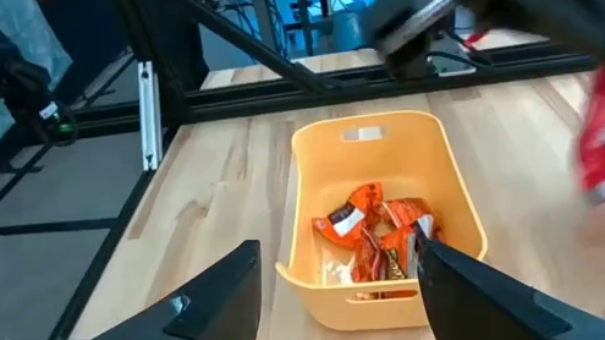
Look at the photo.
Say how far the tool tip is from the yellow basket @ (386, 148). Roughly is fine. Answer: It's 32cm.
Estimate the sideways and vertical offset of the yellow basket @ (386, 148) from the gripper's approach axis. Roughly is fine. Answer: You'd move 6cm to the right and 5cm down.
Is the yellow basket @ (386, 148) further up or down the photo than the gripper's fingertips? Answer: The yellow basket @ (386, 148) is further up in the photo.
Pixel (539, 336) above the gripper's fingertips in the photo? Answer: No.
